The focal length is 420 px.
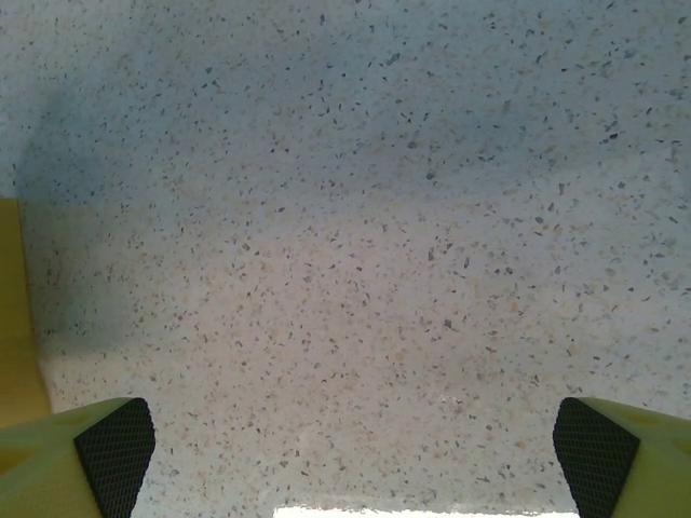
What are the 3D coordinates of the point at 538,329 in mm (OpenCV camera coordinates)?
(80, 28, 177)

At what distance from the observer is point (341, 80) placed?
212 millimetres

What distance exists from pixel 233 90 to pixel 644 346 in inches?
9.14

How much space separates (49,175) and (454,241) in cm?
27.1

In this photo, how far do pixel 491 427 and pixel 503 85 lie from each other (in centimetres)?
15.0

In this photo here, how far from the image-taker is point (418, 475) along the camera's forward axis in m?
0.191

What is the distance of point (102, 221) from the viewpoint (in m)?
0.265

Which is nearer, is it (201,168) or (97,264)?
(201,168)

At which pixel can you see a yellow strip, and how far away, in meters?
(13, 313), 0.276 meters

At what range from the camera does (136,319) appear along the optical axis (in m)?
0.252

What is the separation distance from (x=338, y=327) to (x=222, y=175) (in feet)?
0.350

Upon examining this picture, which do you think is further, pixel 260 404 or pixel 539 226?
pixel 260 404

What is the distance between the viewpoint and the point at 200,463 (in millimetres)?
232

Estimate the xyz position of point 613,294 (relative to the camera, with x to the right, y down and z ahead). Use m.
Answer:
(0.107, 0.012, 0.168)

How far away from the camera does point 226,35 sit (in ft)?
0.780

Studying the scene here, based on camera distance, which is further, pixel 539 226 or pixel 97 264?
pixel 97 264

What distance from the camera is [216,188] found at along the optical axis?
9.28 inches

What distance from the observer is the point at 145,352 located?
0.248 meters
